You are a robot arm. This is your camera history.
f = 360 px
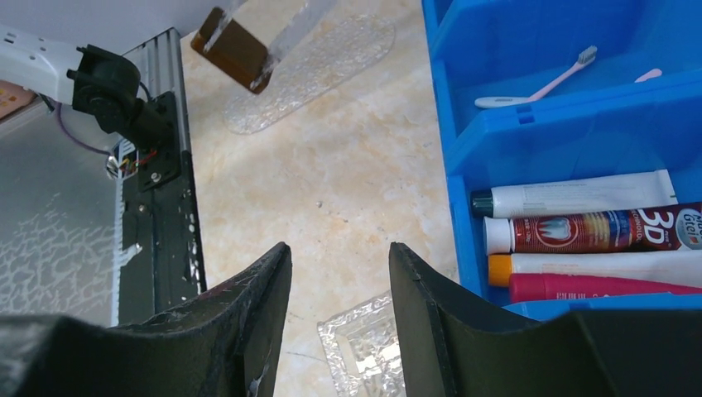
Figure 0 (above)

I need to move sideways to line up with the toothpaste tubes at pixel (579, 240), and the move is 19.4 centimetres to the right.
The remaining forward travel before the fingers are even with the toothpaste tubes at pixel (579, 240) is 8.4 centimetres.
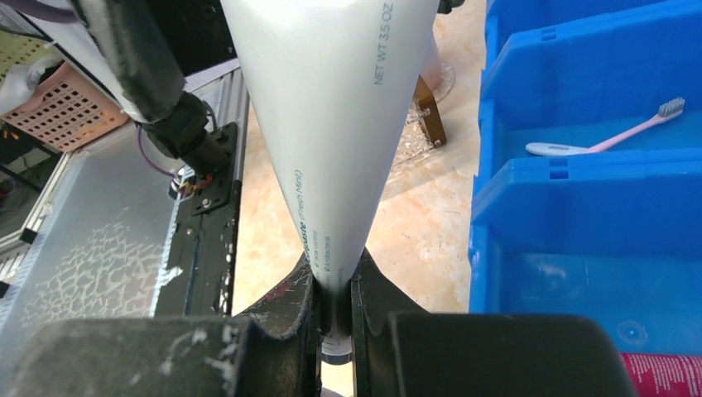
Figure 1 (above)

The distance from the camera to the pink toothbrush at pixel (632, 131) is 33.6 centimetres.
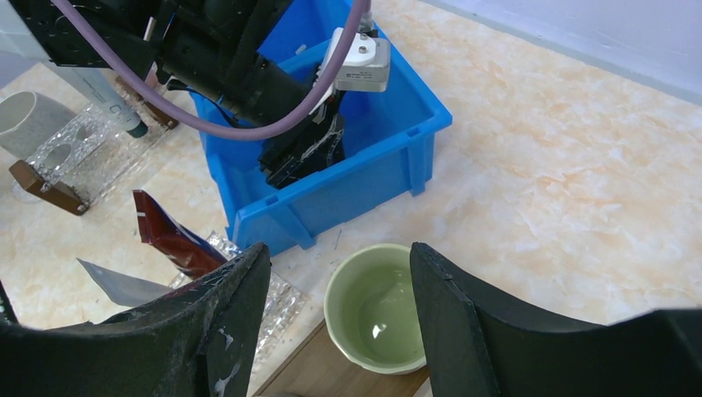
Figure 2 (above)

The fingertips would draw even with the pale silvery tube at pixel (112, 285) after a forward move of 3.0 centimetres.
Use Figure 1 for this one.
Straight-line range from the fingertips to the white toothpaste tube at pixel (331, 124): 8.9 centimetres.
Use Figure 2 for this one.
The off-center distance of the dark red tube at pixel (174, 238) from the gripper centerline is 12.2 centimetres to the left.
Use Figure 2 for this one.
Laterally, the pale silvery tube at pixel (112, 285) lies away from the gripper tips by 15.7 centimetres to the left.
